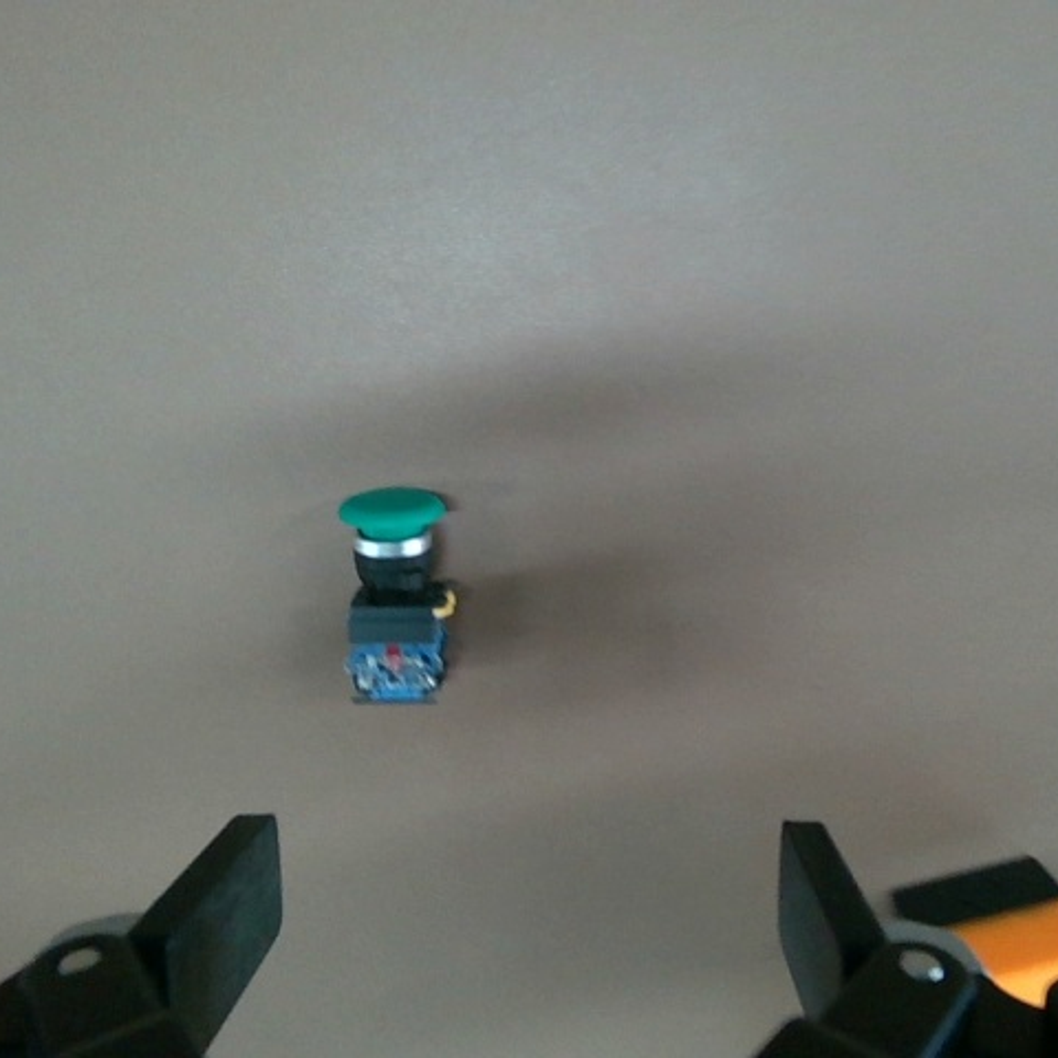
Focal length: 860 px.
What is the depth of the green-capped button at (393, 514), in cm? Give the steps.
Physical span: about 3.8 cm
Opposite edges: (340, 514), (444, 514)
Span in pixels = 444 - 340 = 104 px
Depth = focal length * physical span / span in pixels = 860 * 3.8 / 104 = 31.4 cm
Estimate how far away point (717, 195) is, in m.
0.316
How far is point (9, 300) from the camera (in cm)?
31.1
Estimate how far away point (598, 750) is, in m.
0.370
